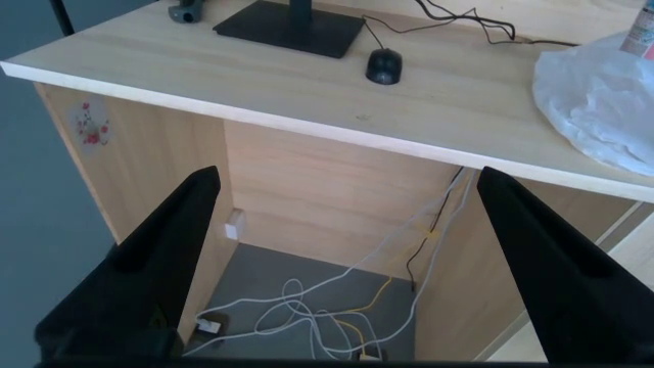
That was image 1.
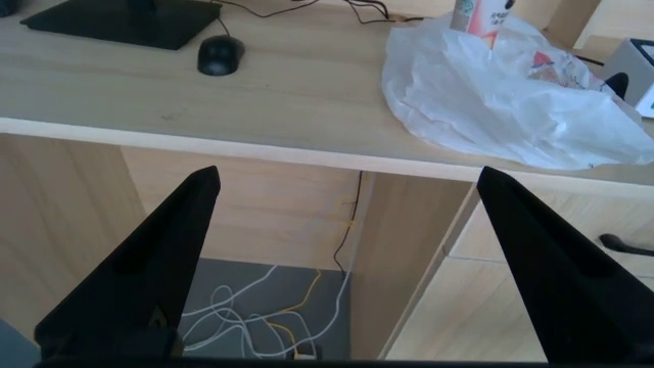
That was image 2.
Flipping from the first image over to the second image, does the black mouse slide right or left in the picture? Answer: Left
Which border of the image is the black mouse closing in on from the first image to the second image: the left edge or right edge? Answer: Left edge
